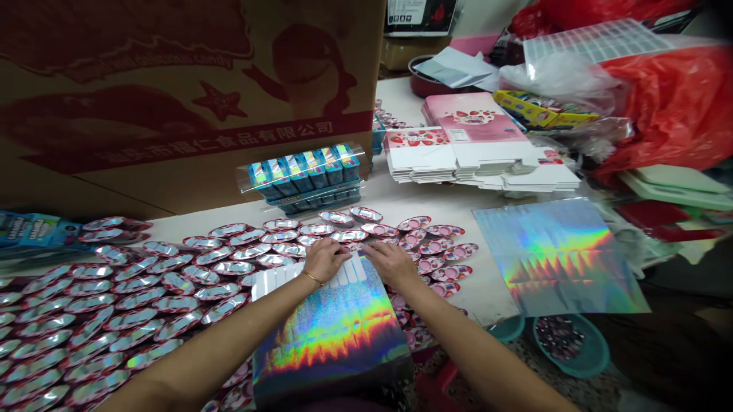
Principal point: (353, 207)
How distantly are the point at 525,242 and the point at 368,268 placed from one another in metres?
0.43

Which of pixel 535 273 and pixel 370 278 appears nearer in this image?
pixel 370 278

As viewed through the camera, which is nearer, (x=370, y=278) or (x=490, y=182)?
(x=370, y=278)

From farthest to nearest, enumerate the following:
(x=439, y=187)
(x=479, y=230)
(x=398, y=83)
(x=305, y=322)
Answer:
(x=398, y=83), (x=439, y=187), (x=479, y=230), (x=305, y=322)

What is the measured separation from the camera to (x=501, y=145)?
1.424 ft

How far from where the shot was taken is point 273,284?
367 mm

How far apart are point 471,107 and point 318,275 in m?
0.71

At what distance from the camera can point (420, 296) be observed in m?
0.30

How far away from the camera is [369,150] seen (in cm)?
44.6

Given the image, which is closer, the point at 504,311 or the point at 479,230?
the point at 504,311

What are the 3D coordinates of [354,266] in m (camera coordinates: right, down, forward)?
(0.002, 0.168, 0.390)

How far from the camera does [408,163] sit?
0.43 meters

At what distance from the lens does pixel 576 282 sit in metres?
0.44

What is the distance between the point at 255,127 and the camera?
1.046 ft

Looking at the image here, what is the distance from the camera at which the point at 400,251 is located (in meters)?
0.36

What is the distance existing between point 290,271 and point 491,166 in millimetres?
557

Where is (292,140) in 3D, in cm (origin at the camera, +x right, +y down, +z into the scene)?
(-12.2, -17.7, 36.0)

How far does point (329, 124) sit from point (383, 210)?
1.064 ft

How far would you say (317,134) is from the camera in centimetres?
35.9

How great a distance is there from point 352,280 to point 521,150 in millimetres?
551

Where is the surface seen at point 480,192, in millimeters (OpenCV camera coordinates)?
(401, -64, 573)

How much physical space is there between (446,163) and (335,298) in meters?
0.46

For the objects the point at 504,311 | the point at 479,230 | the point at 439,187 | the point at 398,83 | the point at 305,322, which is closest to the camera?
the point at 305,322
